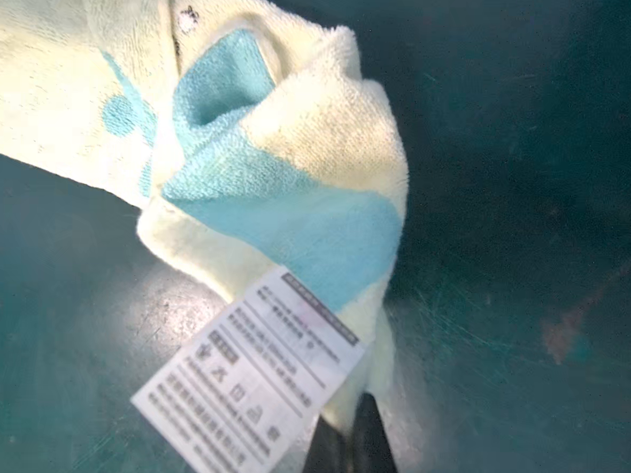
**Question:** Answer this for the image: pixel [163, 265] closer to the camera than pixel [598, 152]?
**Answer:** no

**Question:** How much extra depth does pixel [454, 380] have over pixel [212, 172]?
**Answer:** ~3.4 centimeters

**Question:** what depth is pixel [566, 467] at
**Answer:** ~15.6 centimeters

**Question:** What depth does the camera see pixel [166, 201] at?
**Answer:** ~13.4 centimeters

